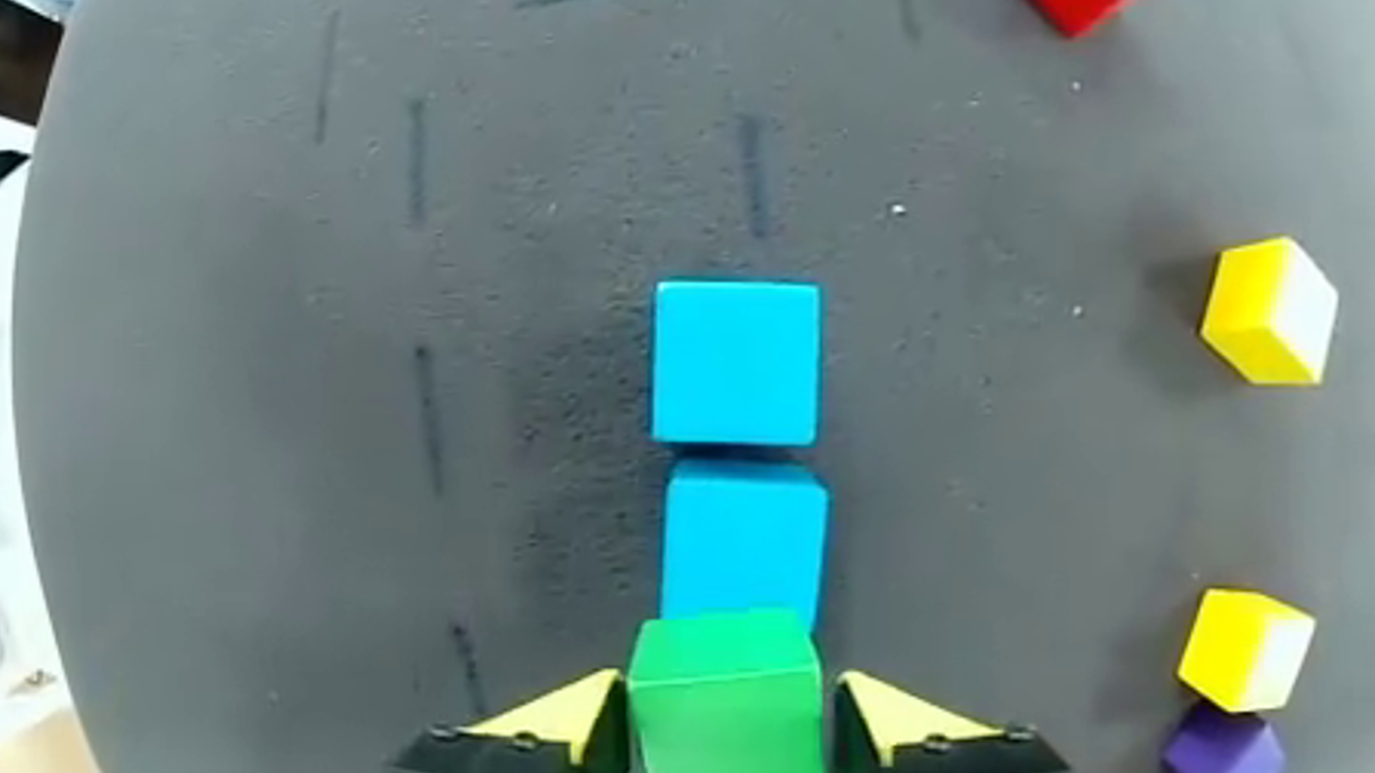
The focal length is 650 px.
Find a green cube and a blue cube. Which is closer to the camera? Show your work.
Green cube: pixel (722, 682), depth ~ 9.3 cm
Blue cube: pixel (738, 345), depth ~ 11.8 cm
Depths: 9.3 < 11.8
Answer: green cube
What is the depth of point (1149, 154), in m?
0.147
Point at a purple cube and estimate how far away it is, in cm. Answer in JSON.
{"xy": [1229, 759], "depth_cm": 13.7}
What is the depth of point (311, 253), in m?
0.142
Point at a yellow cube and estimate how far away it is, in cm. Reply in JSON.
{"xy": [1247, 639], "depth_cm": 13.4}
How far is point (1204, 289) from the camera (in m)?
0.150
